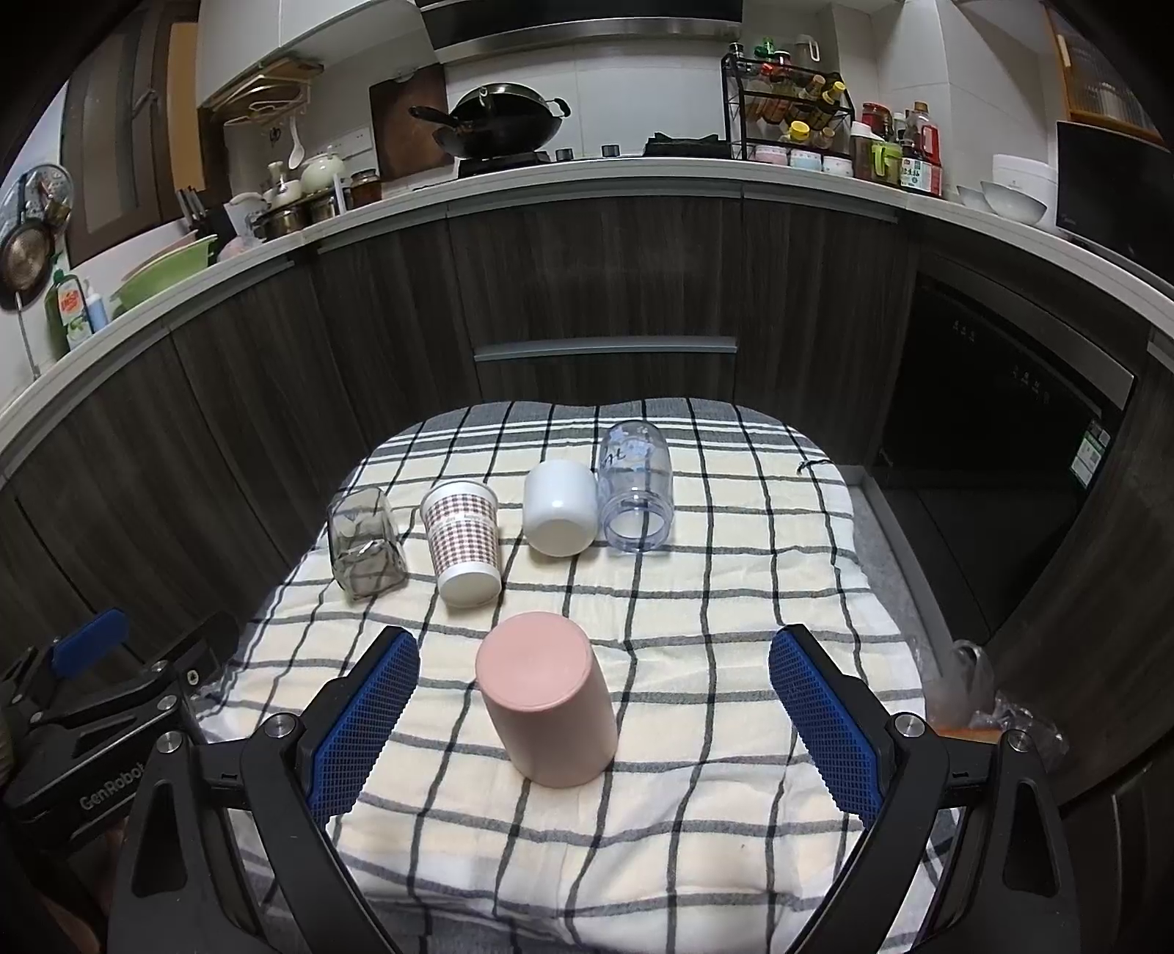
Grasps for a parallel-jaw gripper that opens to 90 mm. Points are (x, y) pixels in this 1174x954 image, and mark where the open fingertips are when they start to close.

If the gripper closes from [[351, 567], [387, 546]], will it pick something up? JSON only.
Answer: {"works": false, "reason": "too_narrow"}

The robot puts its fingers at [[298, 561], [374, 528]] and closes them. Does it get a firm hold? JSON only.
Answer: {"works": false, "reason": "finger_hits_object"}

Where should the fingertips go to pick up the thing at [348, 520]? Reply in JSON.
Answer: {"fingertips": [[327, 563], [409, 525]]}

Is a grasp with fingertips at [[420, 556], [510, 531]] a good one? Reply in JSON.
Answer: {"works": true}

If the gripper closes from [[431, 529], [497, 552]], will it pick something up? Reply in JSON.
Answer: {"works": false, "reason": "finger_hits_object"}

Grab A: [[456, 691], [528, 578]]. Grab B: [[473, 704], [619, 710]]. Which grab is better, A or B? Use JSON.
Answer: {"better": "B", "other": "slips"}

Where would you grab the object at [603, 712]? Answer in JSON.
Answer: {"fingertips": [[474, 716], [618, 671]]}

